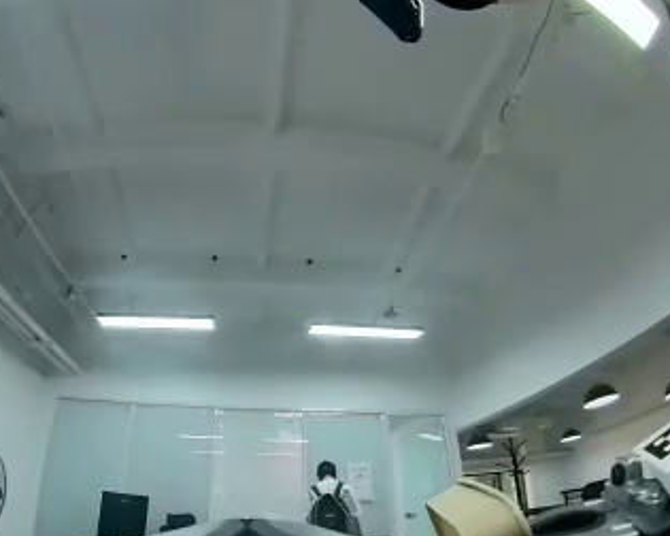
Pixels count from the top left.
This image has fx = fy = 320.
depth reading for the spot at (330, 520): 1.9 m
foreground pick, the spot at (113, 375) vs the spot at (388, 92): the spot at (388, 92)
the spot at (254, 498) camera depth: 2.9 m
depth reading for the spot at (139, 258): 3.4 m
